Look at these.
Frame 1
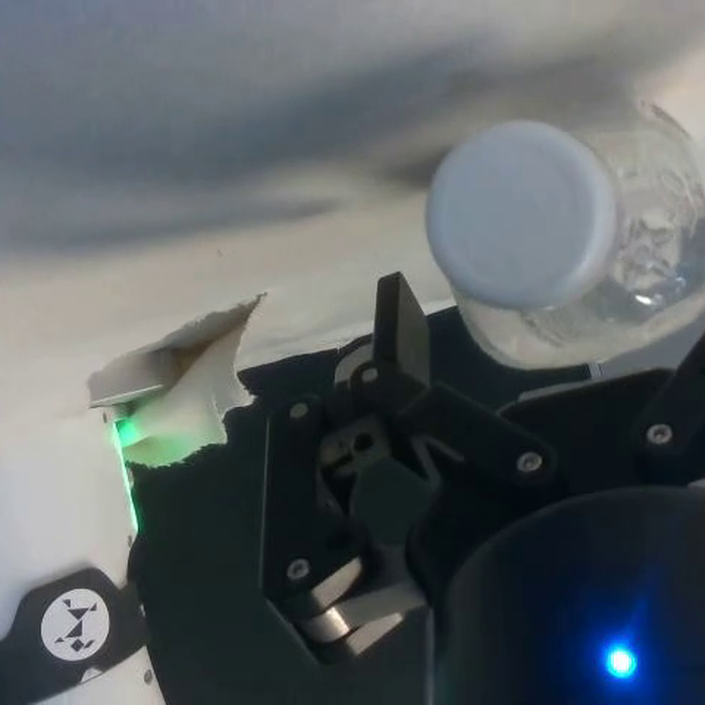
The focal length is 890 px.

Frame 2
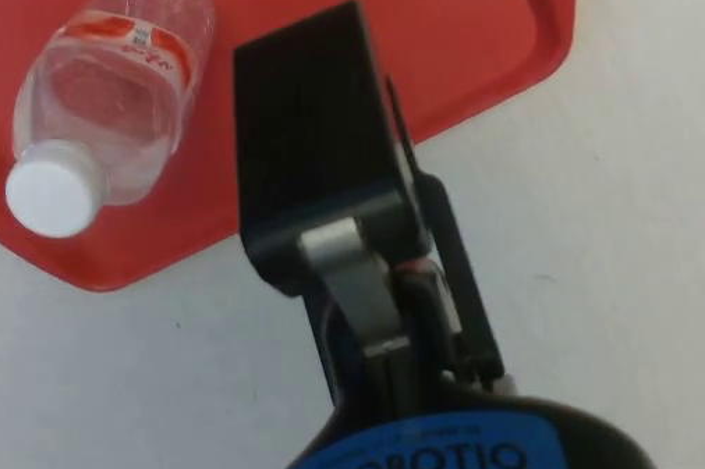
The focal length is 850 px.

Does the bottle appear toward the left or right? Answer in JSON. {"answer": "left"}
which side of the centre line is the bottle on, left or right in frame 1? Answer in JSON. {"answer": "right"}
